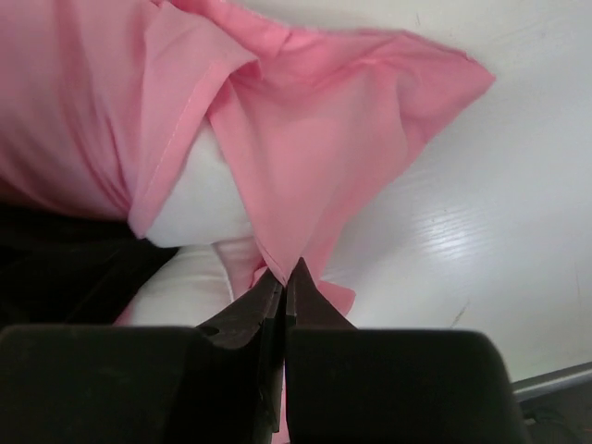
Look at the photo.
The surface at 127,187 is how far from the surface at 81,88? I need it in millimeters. They're about 60 mm apart.
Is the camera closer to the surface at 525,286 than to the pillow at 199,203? no
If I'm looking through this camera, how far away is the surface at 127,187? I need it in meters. 0.206 m, roughly.
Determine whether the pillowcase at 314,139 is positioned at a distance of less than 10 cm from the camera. no
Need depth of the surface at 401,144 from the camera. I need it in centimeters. Maybe 22.9 cm.
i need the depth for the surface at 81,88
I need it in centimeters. It's about 20.1 cm away.
